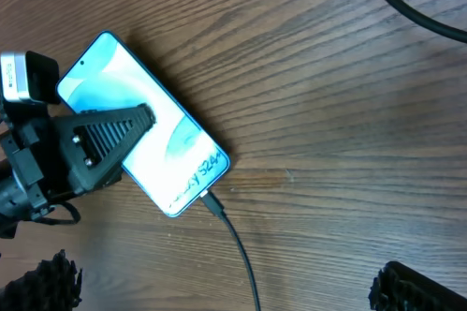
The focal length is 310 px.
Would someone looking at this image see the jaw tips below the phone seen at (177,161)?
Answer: Yes
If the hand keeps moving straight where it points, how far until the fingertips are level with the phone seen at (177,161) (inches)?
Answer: Roughly 6.6 in
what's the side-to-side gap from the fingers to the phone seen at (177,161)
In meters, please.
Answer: Left 0.050 m
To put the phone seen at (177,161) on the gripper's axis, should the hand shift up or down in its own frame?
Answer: Down
